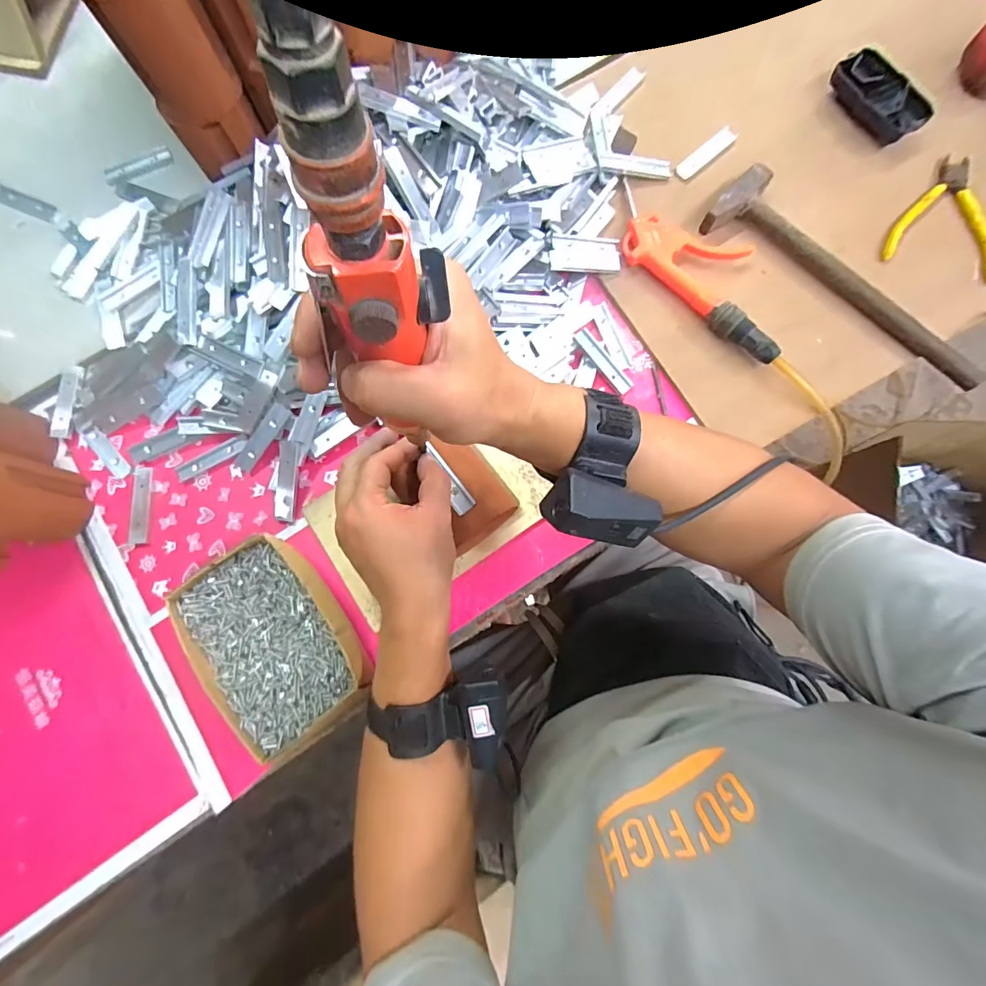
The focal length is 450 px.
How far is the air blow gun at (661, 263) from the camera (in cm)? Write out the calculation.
Endpoints: (625, 230), (781, 355)
True size ≈ 21.0 cm
Size in the image = √((781 − 625)² + (355 − 230)²) = 200 px
Distance from the camera = focal length × true size / size in the image = 450 × 21.0 / 200 = 47.2 cm
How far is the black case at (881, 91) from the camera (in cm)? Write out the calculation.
Endpoints: (842, 59), (911, 134)
True size ≈ 11.2 cm
Size in the image = √((911 − 842)² + (134 − 59)²) = 102 px
Distance from the camera = focal length × true size / size in the image = 450 × 11.2 / 102 = 49.4 cm
